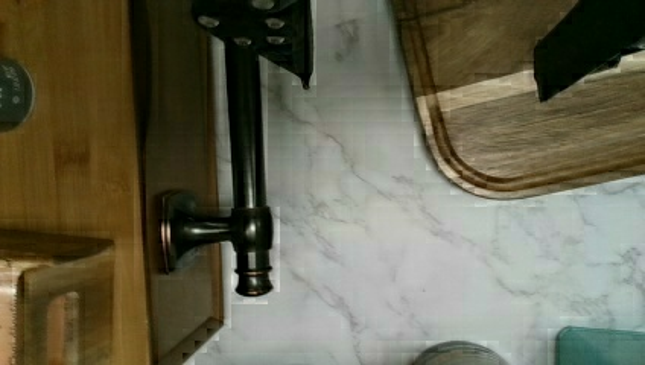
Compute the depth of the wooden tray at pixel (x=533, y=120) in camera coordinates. ~34.1cm
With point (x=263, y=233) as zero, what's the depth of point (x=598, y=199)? ~5.2cm
